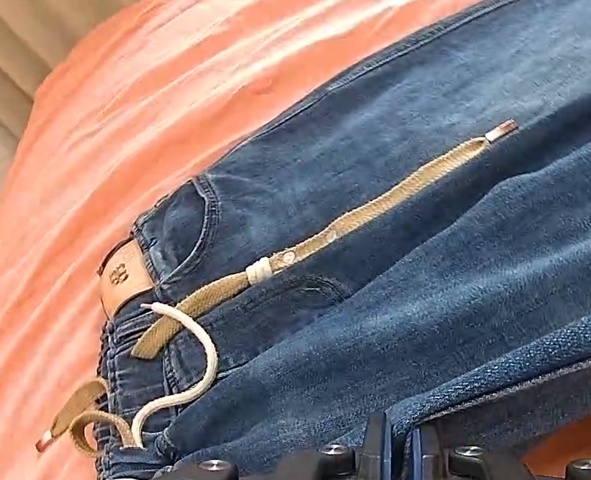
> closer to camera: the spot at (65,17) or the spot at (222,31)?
spot at (222,31)
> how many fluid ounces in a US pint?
16 fluid ounces
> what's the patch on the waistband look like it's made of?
tan leather or faux leather
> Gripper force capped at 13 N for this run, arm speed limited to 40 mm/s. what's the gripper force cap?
13 N
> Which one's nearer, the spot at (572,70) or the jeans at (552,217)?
jeans at (552,217)
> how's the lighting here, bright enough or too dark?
bright enough
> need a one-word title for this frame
Denim
